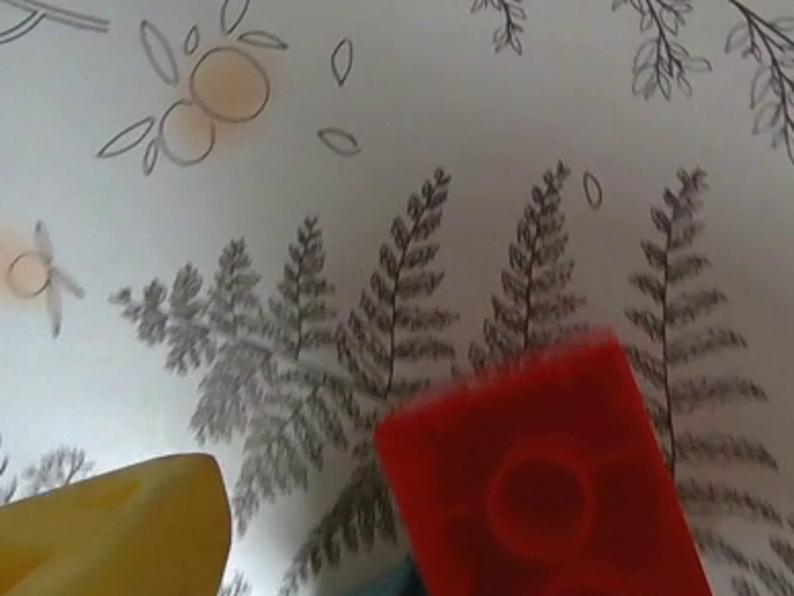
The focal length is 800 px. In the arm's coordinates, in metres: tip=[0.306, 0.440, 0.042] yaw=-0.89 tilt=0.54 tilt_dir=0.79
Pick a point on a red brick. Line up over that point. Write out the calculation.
Red brick: at (541, 502)
Going straight down, the gripper lands at: (526, 483)
Error right in the image ≈ 0.002 m
Error up in the image ≈ -0.003 m
Image right, in the arm's axes = (cos(yaw), sin(yaw)) = (cos(-0.89), sin(-0.89)) = (0.629, -0.777)
Image up, in the arm's axes = (-sin(yaw), cos(yaw)) = (0.777, 0.629)
Move = error right × image right + error up × image up = 0.002 × (0.629, -0.777) + (-0.003) × (0.777, 0.629) = (-0.001, -0.003) m
Target = tip + move = (0.306, 0.440) + (-0.001, -0.003) = (0.305, 0.437) m
Distance to move = √((-0.001)² + (-0.003)²) = 0.003 m
Lined up to begin with (within 0.02 m)? 0.003 < 0.02, so yes
